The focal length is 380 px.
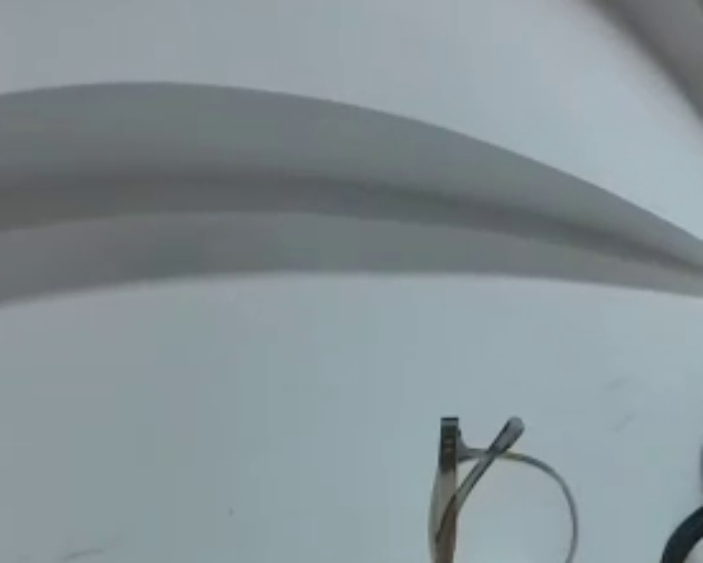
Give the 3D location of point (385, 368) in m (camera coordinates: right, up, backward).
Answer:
(0.049, -0.127, -0.568)

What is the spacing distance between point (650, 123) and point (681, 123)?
79.4cm

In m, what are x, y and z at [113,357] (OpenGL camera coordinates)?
(-0.286, -0.073, -0.440)

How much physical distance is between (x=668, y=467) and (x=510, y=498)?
720 mm

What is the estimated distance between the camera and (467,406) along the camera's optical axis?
0.596 metres

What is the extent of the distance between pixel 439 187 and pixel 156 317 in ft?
1.710

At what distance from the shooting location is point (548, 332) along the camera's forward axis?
760 millimetres

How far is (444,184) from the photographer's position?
73.0 cm

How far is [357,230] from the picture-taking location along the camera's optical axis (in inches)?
25.85

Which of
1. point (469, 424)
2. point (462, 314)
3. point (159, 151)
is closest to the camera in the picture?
point (159, 151)

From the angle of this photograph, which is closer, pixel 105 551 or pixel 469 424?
pixel 105 551

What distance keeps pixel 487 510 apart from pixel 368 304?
39.7 cm

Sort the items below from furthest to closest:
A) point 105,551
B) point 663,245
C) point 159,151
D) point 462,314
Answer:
point 663,245, point 462,314, point 159,151, point 105,551

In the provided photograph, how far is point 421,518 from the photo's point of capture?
1.570 feet

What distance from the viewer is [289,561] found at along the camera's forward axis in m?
0.395

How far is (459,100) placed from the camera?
63.2cm

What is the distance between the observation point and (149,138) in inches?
19.36

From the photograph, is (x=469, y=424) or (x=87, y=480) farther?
(x=469, y=424)

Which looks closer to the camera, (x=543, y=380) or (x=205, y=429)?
(x=205, y=429)

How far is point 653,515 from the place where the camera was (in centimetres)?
69.0

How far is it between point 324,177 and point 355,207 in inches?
2.72

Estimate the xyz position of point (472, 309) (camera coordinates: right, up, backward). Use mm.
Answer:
(219, -45, -689)

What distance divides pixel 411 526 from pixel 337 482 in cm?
13.4
